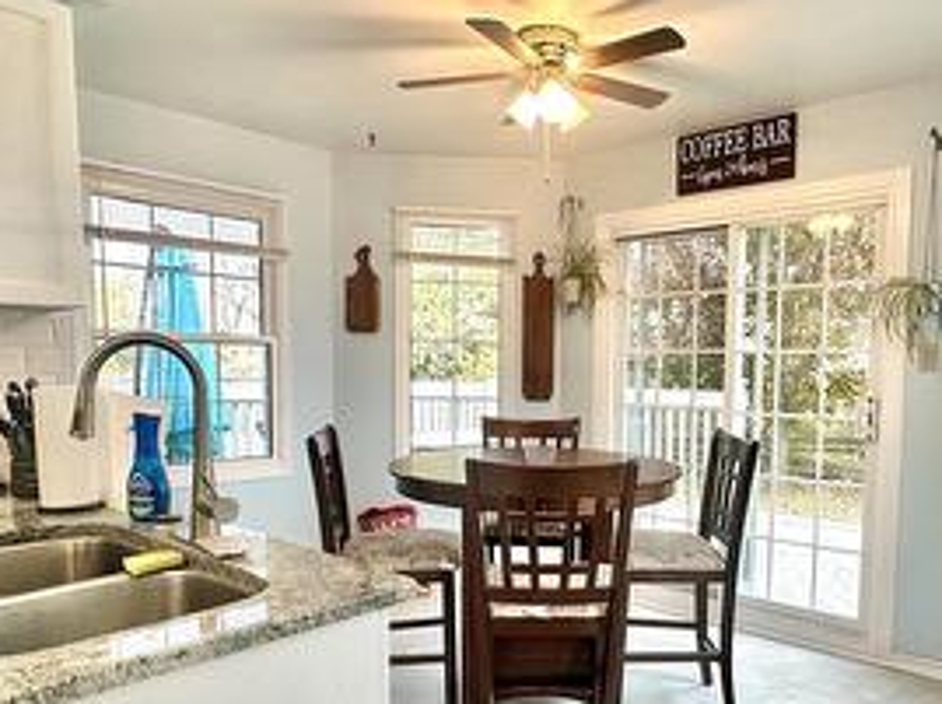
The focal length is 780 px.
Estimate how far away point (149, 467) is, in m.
1.717
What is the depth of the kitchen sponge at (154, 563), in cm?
139.2
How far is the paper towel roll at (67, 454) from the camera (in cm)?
178.4
